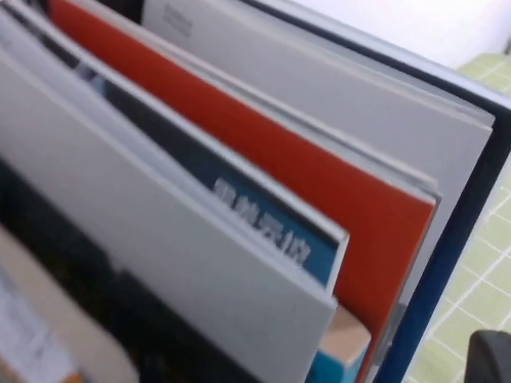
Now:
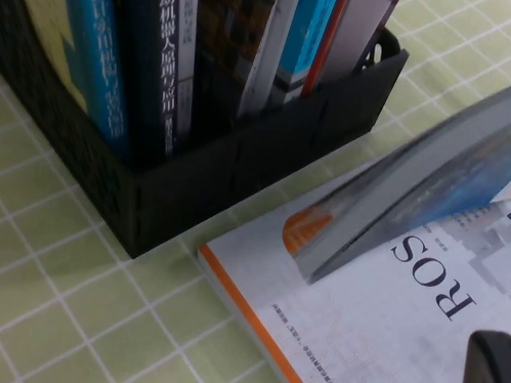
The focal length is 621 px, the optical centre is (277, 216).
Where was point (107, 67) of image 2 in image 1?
out of view
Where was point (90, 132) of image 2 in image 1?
out of view
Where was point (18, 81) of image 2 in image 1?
out of view
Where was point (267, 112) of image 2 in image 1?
out of view
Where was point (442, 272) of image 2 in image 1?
out of view
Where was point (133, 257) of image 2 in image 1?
out of view
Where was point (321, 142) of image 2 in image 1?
out of view
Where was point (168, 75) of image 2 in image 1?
out of view
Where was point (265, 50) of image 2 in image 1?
out of view
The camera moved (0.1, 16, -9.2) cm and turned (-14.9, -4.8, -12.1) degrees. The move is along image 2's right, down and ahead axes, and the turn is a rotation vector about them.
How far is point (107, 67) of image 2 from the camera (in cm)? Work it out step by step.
In image 1: out of view, so can't triangulate
Depth ~ 36.2 cm
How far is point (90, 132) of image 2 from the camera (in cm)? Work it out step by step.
In image 1: out of view, so can't triangulate
Depth ~ 41.9 cm
